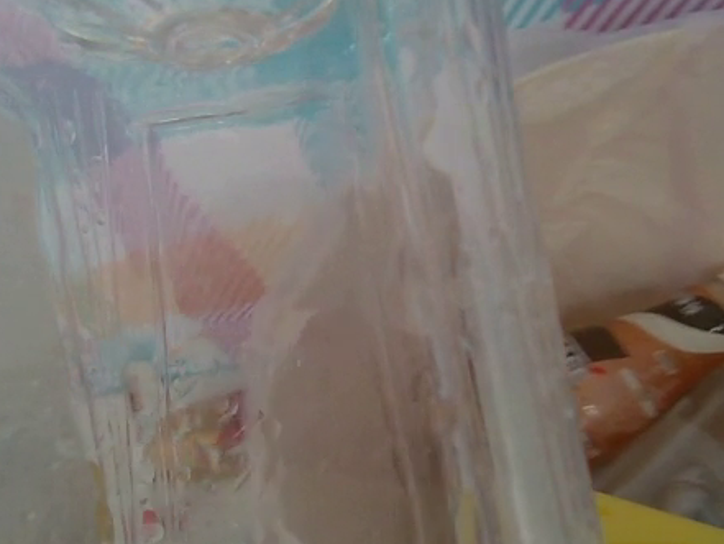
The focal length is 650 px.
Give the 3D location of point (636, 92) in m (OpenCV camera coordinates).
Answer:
(0.105, -0.069, 0.259)

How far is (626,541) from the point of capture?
0.235 feet

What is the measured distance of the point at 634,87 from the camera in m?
0.257

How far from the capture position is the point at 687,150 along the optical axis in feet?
0.908

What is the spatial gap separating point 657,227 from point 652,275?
34 millimetres

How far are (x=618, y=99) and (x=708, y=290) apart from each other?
0.107m

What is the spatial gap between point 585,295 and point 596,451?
0.271 feet

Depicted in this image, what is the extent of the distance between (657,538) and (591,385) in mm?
238

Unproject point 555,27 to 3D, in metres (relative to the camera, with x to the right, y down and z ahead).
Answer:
(0.103, -0.131, 0.353)

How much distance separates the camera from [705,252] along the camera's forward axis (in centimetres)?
32.1

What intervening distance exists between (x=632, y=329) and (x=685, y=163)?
77mm

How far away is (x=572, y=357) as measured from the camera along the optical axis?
30.5 cm

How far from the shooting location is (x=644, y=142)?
0.910 feet

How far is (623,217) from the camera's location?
311mm

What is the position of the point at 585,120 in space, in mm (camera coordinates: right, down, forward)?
(90, -61, 270)

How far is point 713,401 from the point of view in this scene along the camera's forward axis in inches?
12.52

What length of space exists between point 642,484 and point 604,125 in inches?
6.43

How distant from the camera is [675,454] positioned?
0.313 meters
